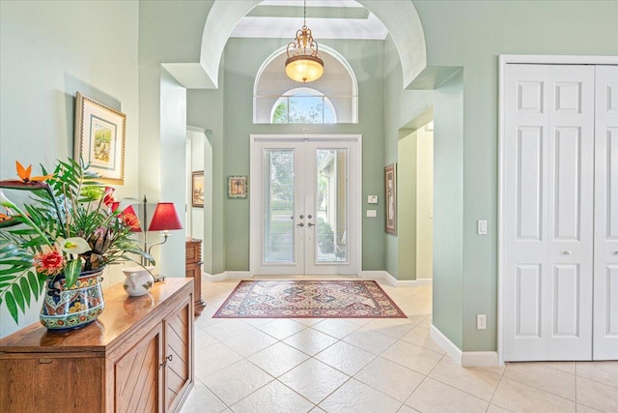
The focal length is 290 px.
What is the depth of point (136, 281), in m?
1.744
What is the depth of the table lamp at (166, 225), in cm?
218.4
